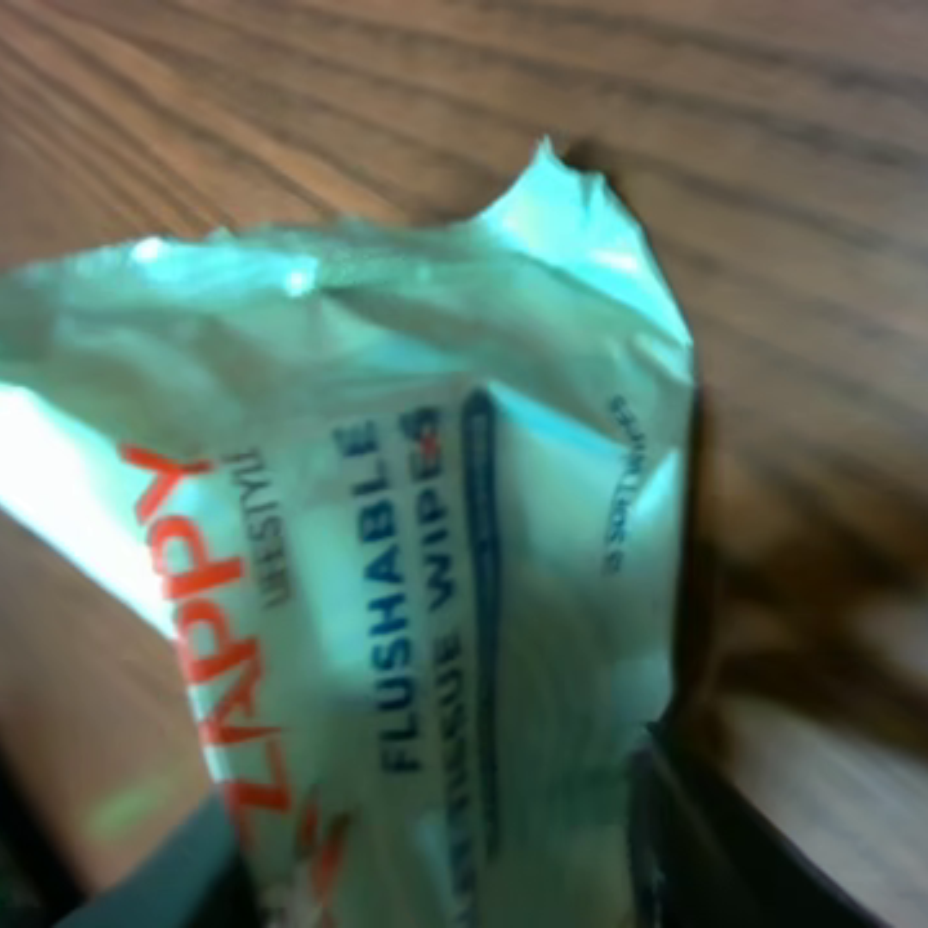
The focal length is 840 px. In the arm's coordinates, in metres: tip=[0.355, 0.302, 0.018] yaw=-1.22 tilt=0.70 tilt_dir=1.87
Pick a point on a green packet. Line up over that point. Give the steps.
Green packet: at (328, 429)
Going straight down, the gripper lands at: (612, 654)
Gap right in the picture ≈ 0.000 m
Gap up in the picture ≈ 0.046 m
Picture right, in the arm's axes = (cos(yaw), sin(yaw)) = (cos(-1.22), sin(-1.22)) = (0.344, -0.939)
Picture up, in the arm's axes = (-sin(yaw), cos(yaw)) = (0.939, 0.344)
Move = gap right × picture right + gap up × picture up = 0.000 × (0.344, -0.939) + 0.046 × (0.939, 0.344) = (0.043, 0.016) m
Target = tip + move = (0.355, 0.302) + (0.043, 0.016) = (0.398, 0.318) m
Distance to move = √(0.043² + 0.016²) = 0.046 m
Lined up before the move (within 0.02 m)? 0.046 ≥ 0.02, so no
